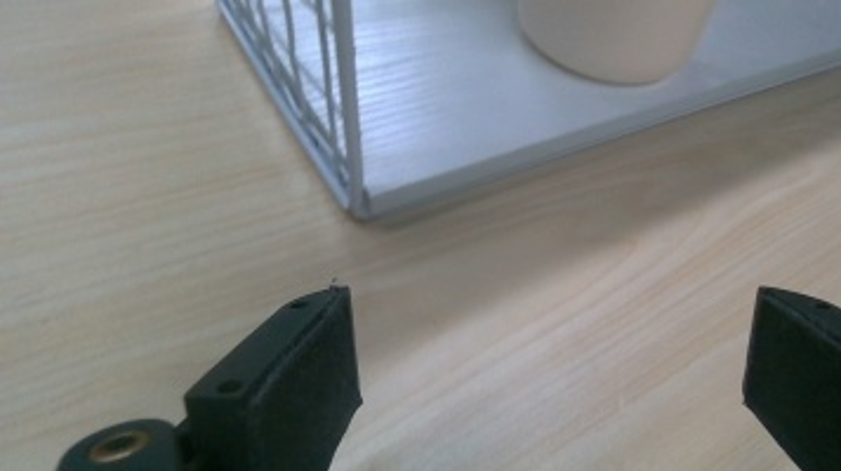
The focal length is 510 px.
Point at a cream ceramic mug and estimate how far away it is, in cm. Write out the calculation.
Position in the image: (616, 41)
Edges: (533, 42), (696, 42)
Apparent size = 696 - 533 = 163 px
Physical size ≈ 7.2 cm
Depth = focal length · physical size / apparent size = 510 · 7.2 / 163 = 22.5 cm
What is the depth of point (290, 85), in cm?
19.3
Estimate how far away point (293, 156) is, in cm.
18.9
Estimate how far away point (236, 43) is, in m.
0.224
